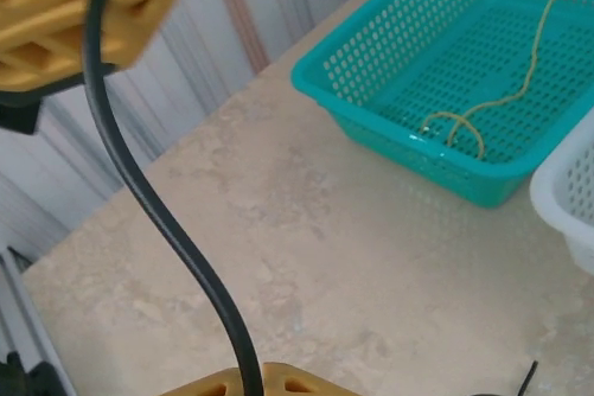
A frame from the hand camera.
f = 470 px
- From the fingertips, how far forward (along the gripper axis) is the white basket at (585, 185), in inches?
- Roughly 10.6 inches.
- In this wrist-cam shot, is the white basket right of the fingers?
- Yes
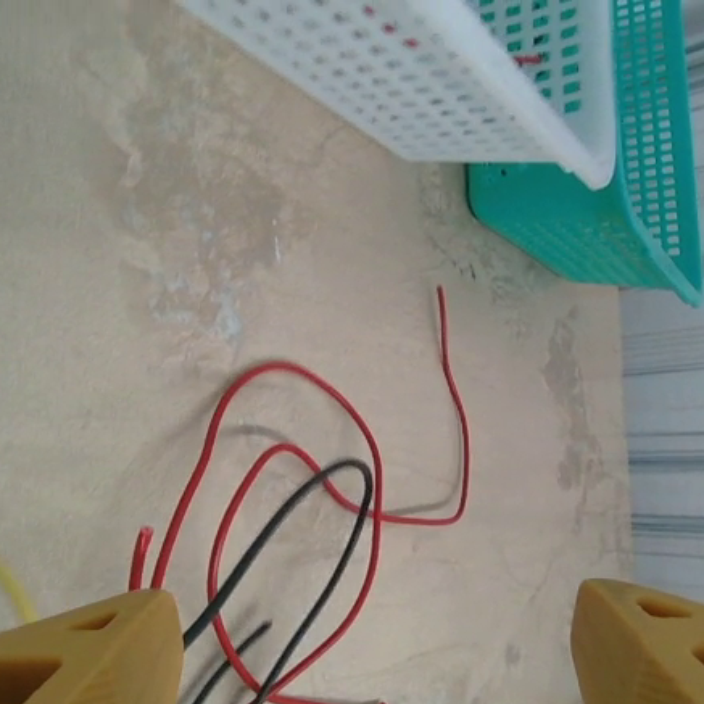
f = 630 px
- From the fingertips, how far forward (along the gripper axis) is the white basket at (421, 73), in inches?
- Roughly 7.4 inches.
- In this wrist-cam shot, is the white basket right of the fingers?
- Yes
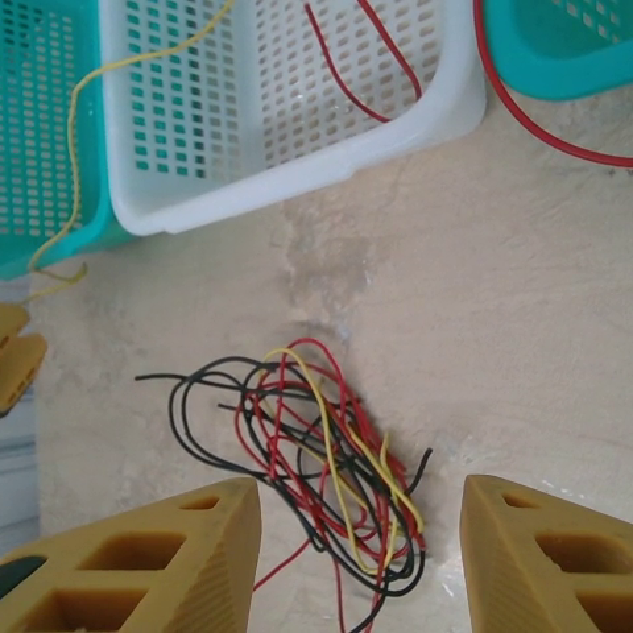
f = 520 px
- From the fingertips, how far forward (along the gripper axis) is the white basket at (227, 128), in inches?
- Roughly 13.7 inches.
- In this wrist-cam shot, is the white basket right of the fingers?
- No
